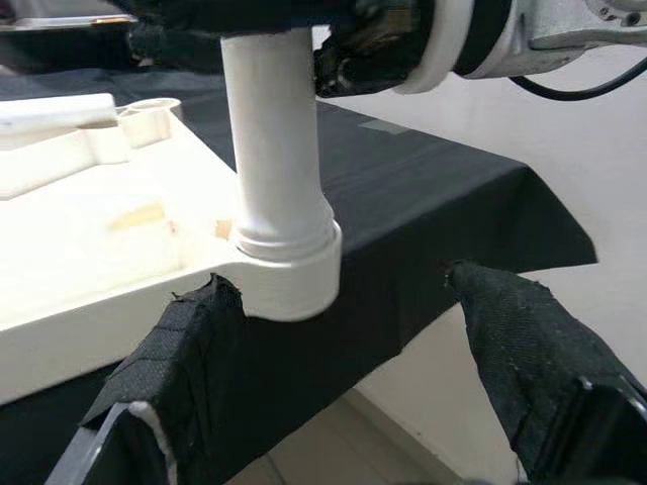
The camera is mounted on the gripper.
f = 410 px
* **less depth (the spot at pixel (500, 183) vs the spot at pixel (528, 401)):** spot at pixel (528, 401)
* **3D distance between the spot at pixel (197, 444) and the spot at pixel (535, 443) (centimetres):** 6
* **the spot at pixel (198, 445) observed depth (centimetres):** 7
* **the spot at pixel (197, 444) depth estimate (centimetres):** 7
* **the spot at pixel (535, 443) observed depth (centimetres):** 7
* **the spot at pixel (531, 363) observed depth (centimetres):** 7
